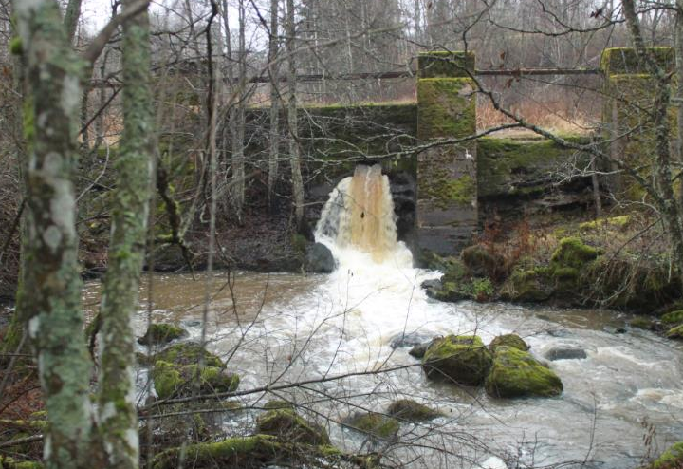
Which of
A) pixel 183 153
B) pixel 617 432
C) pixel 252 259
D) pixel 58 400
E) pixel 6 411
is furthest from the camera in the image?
pixel 252 259

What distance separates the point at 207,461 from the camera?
5.40 meters

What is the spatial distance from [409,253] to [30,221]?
1365cm

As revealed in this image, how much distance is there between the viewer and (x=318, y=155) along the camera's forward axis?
55.1ft

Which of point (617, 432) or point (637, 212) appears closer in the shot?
point (617, 432)

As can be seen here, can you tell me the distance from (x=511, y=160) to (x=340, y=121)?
159 inches

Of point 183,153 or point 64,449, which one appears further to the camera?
point 183,153

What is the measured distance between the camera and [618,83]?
44.2 ft

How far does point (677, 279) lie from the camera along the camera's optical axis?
34.6 feet

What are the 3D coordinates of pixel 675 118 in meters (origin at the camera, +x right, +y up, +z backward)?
(6.25, 2.17, -12.60)

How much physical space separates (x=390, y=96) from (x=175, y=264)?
29.0ft

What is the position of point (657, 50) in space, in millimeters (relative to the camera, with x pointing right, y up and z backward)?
(5477, 3178, -11661)

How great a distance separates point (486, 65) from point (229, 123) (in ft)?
62.0

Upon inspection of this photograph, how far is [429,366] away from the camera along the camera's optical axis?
7885 millimetres

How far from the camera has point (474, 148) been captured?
1508 cm

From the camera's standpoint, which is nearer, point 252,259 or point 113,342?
point 113,342

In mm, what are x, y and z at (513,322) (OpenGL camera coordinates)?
(2726, -1388, -10707)

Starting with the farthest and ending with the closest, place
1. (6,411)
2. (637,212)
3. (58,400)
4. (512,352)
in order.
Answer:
(637,212) → (512,352) → (6,411) → (58,400)

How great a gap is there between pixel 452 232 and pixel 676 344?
19.0 feet

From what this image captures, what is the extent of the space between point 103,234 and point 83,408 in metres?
8.49

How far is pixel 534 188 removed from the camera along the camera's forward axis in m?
15.0

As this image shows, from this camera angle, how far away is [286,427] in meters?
5.37

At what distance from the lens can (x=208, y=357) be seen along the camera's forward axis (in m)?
7.34
